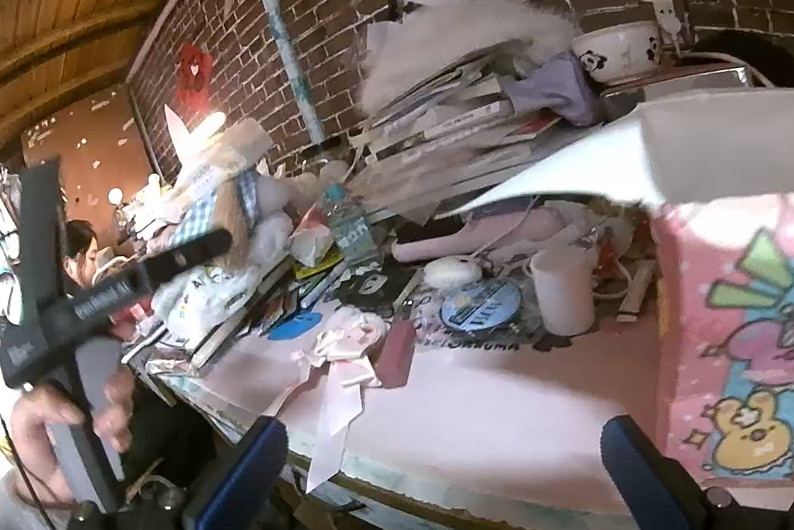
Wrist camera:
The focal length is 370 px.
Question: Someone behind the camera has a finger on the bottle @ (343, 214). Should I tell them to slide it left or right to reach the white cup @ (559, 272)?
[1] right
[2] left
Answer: [1] right

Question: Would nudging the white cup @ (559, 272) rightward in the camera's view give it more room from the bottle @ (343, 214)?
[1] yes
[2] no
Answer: [1] yes

